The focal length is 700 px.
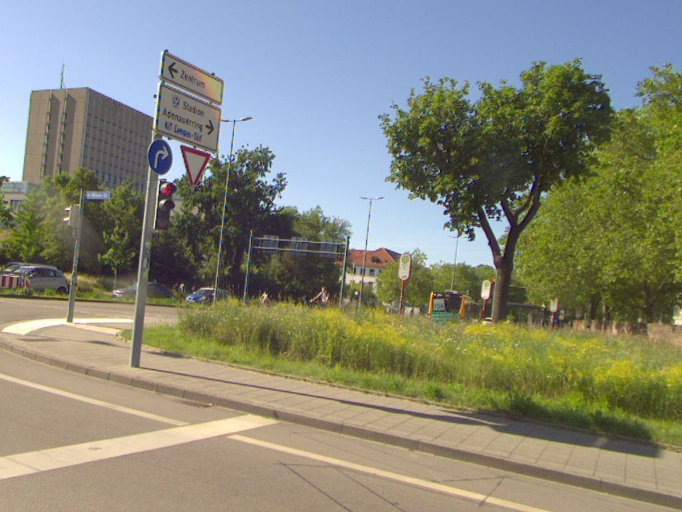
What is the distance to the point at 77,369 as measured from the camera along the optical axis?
1114 cm

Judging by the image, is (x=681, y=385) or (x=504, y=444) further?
(x=681, y=385)

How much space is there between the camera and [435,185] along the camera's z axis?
26.2m

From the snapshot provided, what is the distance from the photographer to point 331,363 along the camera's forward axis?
14199 mm

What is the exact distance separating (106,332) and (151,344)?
2.71 m

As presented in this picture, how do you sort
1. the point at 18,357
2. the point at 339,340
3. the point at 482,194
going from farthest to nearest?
the point at 482,194
the point at 339,340
the point at 18,357

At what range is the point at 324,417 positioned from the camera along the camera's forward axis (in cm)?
948

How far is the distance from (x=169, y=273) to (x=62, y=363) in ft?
221

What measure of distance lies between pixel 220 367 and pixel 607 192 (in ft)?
110

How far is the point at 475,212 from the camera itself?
2644 centimetres

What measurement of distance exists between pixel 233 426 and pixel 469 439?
311 centimetres

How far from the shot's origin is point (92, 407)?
27.1 ft

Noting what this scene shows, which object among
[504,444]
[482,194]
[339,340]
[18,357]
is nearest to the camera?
[504,444]

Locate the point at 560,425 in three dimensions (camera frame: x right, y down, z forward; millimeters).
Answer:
(3210, 2462, 11124)

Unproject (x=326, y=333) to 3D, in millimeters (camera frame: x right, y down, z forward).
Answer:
(-331, 1559, 14673)

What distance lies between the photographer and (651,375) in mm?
12865

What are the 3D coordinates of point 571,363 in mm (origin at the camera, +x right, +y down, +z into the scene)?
(3942, 1839, 13094)

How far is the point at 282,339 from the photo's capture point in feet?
49.0

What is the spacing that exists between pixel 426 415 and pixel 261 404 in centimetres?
258

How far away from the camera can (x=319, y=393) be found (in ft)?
37.9

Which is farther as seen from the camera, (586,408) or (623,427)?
(586,408)

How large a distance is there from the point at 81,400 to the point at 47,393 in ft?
1.68
